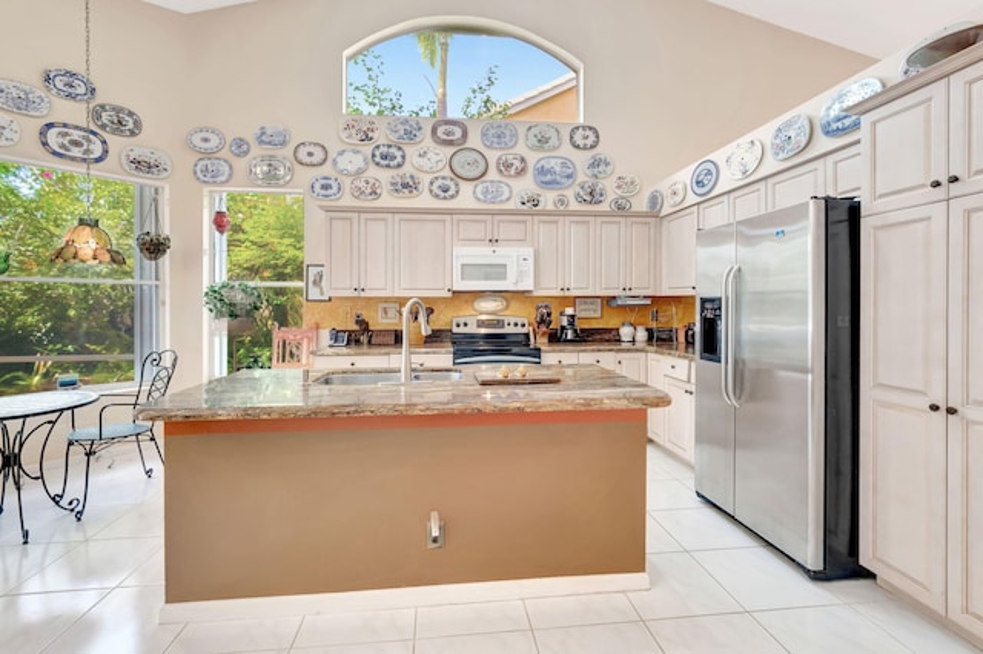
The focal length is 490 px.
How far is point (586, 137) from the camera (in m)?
4.883
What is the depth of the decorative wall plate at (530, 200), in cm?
482.4
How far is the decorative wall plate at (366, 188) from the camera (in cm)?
468.8
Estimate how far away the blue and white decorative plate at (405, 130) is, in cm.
472.3
